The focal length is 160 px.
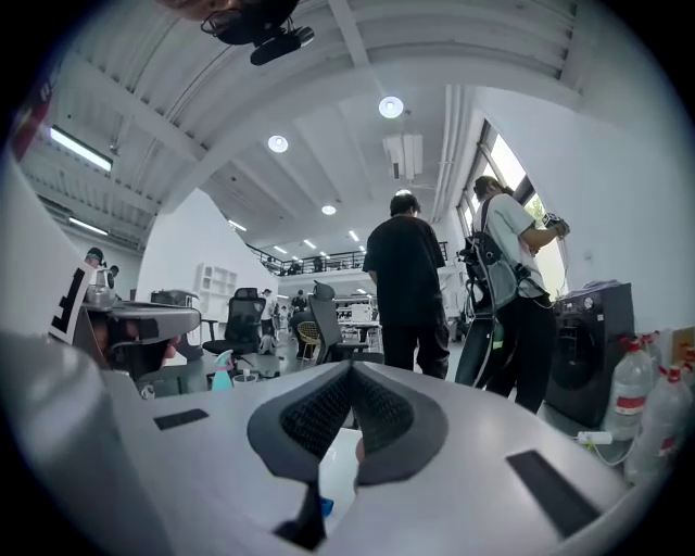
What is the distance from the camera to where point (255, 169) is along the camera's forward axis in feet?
15.72

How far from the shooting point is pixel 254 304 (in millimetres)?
1950

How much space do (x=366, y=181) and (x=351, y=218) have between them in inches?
71.66

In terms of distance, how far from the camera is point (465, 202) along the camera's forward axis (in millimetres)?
4406

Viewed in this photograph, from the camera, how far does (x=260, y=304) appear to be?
195.4cm

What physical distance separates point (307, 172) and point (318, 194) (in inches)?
47.84

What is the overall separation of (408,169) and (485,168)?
7.529ft

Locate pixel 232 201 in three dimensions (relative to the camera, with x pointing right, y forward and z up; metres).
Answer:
(-5.205, 5.958, 3.456)

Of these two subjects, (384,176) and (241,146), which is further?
(384,176)

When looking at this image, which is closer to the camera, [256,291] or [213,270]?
[256,291]

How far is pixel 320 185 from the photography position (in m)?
6.02

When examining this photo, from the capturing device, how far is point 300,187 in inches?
234.52

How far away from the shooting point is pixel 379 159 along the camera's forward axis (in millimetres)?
4716

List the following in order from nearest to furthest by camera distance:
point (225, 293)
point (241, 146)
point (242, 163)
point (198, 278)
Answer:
point (241, 146) < point (198, 278) < point (225, 293) < point (242, 163)

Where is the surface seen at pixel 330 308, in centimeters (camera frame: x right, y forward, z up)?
(-20.4, 164.0, -29.7)

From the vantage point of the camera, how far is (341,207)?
7.13 meters

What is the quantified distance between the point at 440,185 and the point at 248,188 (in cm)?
700.6
